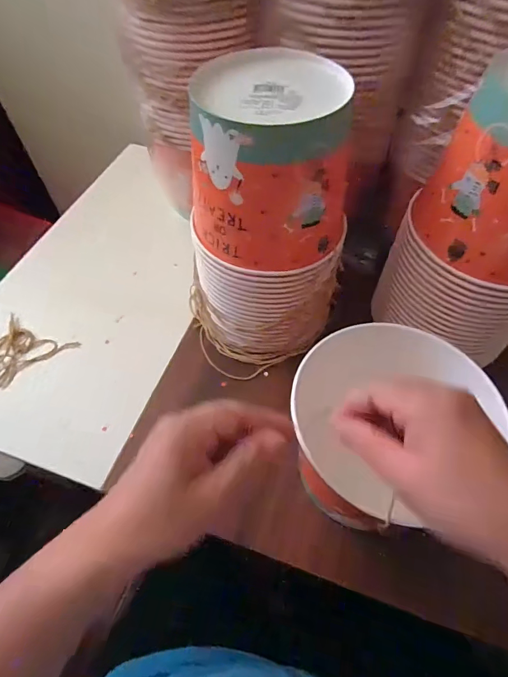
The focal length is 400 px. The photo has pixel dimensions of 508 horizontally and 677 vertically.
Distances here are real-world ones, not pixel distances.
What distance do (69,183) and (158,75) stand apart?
2.683ft

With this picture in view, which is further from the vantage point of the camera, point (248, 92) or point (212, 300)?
point (212, 300)

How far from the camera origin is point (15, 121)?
3.215 ft

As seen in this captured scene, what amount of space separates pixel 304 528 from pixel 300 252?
0.269m

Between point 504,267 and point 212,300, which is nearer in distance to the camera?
point 504,267

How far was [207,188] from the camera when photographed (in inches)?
13.76

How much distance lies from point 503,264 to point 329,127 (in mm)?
186

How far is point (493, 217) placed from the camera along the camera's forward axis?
1.046 feet

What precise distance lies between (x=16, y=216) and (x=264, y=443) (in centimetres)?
116.7

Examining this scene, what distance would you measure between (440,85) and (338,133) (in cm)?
17.3

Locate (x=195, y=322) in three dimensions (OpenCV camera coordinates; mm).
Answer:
(-76, -21, 523)

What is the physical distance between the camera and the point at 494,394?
1.028 feet

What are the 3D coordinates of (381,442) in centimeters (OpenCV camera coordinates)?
(7.3, 6.0, 22.8)

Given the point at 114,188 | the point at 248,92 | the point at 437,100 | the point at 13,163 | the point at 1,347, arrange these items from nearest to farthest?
the point at 248,92 < the point at 437,100 < the point at 1,347 < the point at 114,188 < the point at 13,163

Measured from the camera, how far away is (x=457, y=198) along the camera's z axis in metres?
0.334

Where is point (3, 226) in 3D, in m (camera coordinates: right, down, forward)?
(-0.680, -0.305, 1.078)

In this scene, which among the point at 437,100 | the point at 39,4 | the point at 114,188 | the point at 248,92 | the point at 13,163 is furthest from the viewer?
the point at 13,163

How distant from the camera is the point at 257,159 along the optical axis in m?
0.301

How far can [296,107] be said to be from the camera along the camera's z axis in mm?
317

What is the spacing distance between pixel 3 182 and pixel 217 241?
96.1 centimetres

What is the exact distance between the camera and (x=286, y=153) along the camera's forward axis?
0.302m

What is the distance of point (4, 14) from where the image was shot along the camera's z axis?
0.861 meters

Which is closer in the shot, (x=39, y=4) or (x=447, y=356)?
(x=447, y=356)
